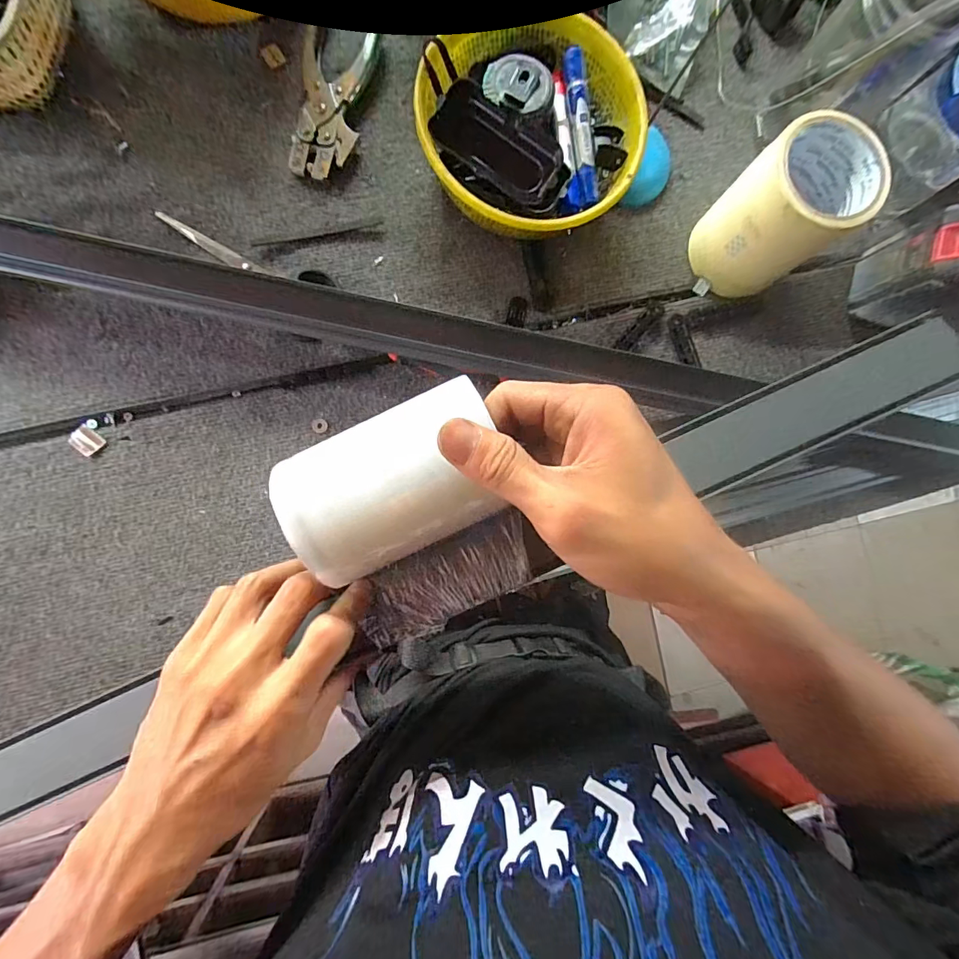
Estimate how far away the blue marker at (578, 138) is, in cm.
40.0
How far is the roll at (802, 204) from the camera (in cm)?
39.7
